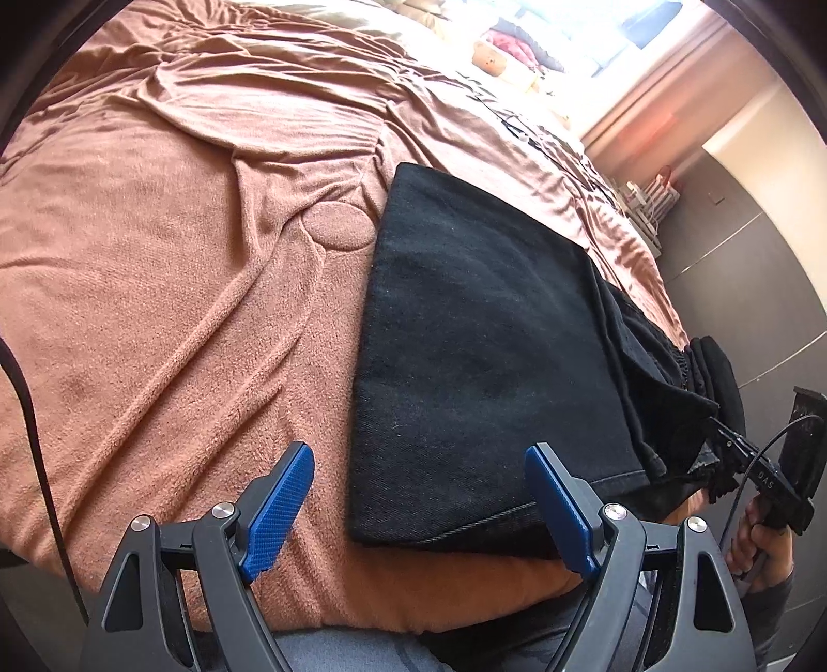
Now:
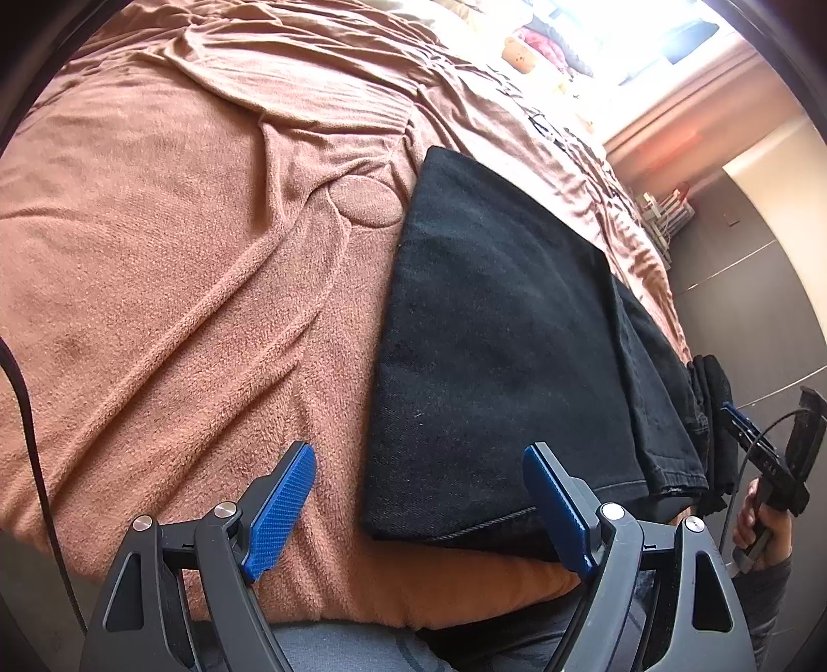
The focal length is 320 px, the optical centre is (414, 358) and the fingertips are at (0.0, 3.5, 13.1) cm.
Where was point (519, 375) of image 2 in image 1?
[500, 379]
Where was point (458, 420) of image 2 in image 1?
[436, 428]
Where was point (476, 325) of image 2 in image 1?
[452, 335]
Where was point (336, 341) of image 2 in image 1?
[317, 364]
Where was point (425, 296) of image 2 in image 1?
[399, 312]
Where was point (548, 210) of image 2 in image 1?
[523, 212]
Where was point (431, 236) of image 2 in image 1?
[402, 253]
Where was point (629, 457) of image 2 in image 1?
[625, 448]
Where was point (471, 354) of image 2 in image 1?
[449, 363]
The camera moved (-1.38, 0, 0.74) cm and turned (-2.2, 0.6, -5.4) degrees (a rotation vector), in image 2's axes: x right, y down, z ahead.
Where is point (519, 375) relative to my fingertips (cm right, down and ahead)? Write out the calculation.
In image 1: (500, 379)
Lens distortion: too large to triangulate
Estimated depth: about 17.7 cm
Right of the camera: about 6.0 cm
Down from the camera: about 1.0 cm
From the fingertips = (right, down, depth) - fingertips = (6.0, 1.0, 17.7) - (0.0, 3.5, 13.1) = (6.0, -2.5, 4.6) cm
Would the fingertips close on that exact spot? no
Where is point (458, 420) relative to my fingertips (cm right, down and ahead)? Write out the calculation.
In image 1: (436, 428)
Lens distortion: small
With the camera's turn undone = (436, 428) rotated by (2.2, -0.6, 5.4) degrees = (426, 417)
Shift in x = 426 - 458 = -32 px
Pixels from centre = 426 - 414 = 12 px
Depth = (focal length * move right - pixels from centre * move ahead) / shift = (320 * (-1.38) - 12 * 0.74) / (-32) = (-441.6 - 8.88) / (-32) = -450.48 / (-32) = 14.1 cm
Right of the camera = (x - centre x) * depth / focal length = (458 - 414) * 14.1 / 320 = 1.9 cm
Down from the camera = (y - centre y) * depth / focal length = (420 - 358) * 14.1 / 320 = 2.7 cm
From the fingertips = (right, down, depth) - fingertips = (1.9, 2.7, 14.1) - (0.0, 3.5, 13.1) = (1.9, -0.8, 1.0) cm
Would the fingertips close on that exact spot? maybe
